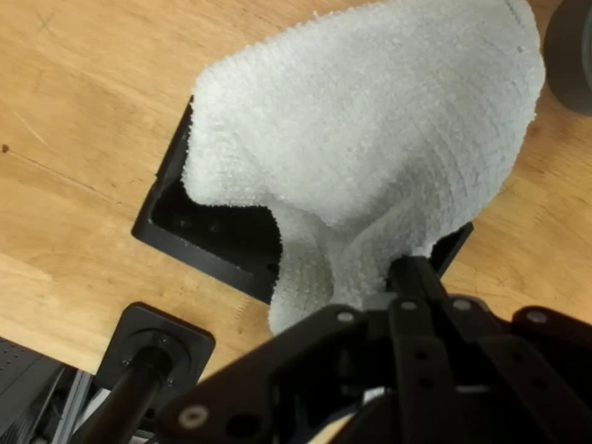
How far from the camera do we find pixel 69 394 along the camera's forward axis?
1252mm

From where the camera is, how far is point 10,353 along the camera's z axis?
1.089 m

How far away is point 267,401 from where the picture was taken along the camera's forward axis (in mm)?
92

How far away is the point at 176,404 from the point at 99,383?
0.332 m

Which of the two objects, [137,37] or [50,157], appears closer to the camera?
[137,37]

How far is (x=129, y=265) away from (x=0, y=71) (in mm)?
157

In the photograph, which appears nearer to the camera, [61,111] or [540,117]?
[540,117]

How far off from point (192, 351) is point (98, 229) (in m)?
0.119

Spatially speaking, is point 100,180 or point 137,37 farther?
point 100,180

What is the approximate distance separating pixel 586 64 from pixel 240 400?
271mm

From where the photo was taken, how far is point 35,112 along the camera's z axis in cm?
32.8

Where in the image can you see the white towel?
[361, 117]

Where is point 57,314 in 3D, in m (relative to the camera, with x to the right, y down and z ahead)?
(-0.188, 0.074, 0.372)

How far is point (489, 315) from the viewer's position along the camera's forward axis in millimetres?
120

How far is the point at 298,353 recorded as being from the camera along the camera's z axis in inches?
4.12

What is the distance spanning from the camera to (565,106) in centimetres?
30.2

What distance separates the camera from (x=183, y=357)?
1.192ft

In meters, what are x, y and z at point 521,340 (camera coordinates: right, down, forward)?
(0.051, 0.027, 0.100)
